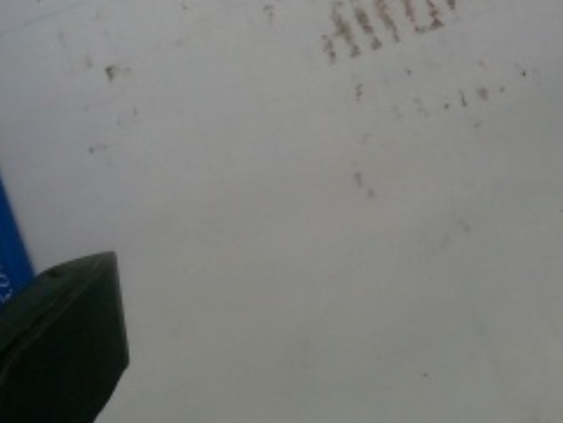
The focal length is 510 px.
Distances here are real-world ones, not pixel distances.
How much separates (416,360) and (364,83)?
148 millimetres

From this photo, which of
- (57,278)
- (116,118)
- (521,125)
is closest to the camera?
(57,278)

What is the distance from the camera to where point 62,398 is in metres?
0.074

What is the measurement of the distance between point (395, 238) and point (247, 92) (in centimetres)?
10.9

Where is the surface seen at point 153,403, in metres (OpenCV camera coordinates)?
(-0.070, 0.105, 0.277)

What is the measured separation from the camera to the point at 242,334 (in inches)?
10.70

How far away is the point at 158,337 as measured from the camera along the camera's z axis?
0.277 metres

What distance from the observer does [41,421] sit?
0.226 feet

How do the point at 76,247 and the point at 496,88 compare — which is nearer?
the point at 496,88

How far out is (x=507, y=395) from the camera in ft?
0.844

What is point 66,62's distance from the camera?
0.930 ft

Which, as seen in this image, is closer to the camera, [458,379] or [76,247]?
[458,379]

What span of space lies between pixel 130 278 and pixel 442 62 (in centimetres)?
20.1

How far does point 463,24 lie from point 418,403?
19.8 centimetres

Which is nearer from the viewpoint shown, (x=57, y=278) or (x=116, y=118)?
(x=57, y=278)

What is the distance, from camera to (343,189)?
0.267 m

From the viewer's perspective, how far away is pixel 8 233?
274 millimetres

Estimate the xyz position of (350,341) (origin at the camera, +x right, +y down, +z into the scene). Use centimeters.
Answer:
(3.7, 6.9, 26.6)

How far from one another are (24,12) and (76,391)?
0.886 ft

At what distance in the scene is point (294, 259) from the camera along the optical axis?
0.270 m

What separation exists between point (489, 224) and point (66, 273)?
22.4 cm

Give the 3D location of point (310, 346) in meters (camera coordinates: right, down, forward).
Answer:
(0.016, 0.072, 0.268)

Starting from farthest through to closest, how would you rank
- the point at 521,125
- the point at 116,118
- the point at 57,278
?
the point at 116,118 → the point at 521,125 → the point at 57,278
